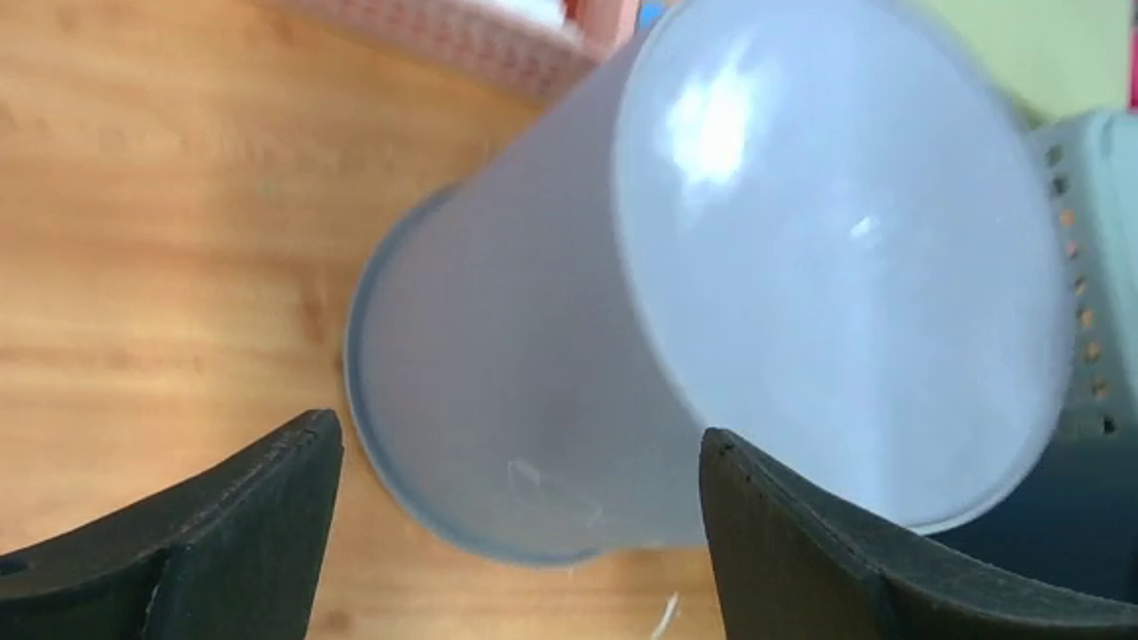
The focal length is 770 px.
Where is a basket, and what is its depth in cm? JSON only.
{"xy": [1091, 148], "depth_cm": 48.0}
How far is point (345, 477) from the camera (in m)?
0.43
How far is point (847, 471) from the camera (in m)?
0.23
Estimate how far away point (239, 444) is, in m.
0.41
